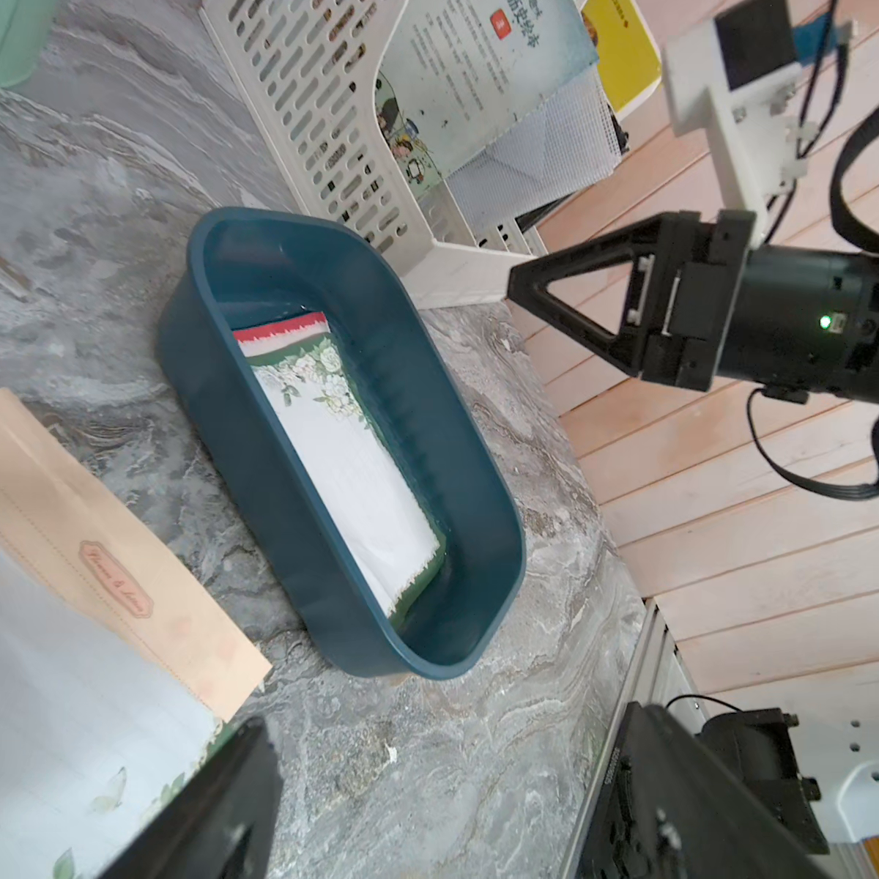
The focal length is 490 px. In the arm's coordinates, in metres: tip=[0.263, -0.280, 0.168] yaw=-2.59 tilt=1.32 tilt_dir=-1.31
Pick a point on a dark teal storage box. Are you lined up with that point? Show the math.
Dark teal storage box: at (270, 266)
Going straight down, the gripper lands at: (150, 802)
Offset right in the picture: about -0.036 m (measured parallel to the ground, though from here the point appears right of the landing spot)
Offset up in the picture: about 0.247 m
Picture right, in the arm's axes = (cos(yaw), sin(yaw)) = (cos(-2.59), sin(-2.59)) = (-0.852, -0.524)
Picture up, in the arm's axes = (-sin(yaw), cos(yaw)) = (0.524, -0.852)
Move = offset right * picture right + offset up * picture up = -0.036 * (-0.852, -0.524) + 0.247 * (0.524, -0.852) = (0.160, -0.192) m
Target = tip + move = (0.263, -0.280) + (0.160, -0.192) = (0.423, -0.472) m
Distance to move = sqrt(0.160^2 + (-0.192)^2) = 0.250 m
Lined up (within 0.02 m)? 0.250 >= 0.02, so no
